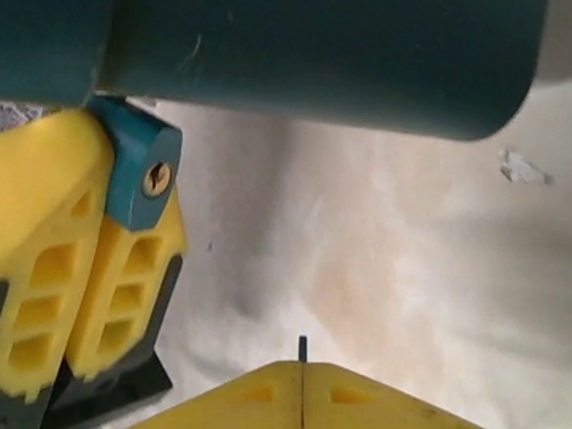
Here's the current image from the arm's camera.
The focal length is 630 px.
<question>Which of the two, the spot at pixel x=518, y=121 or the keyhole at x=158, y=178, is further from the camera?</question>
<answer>The keyhole at x=158, y=178</answer>
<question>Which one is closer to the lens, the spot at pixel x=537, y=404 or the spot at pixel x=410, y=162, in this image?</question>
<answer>The spot at pixel x=537, y=404</answer>
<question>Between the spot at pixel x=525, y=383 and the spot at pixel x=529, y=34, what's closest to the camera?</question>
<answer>The spot at pixel x=529, y=34</answer>
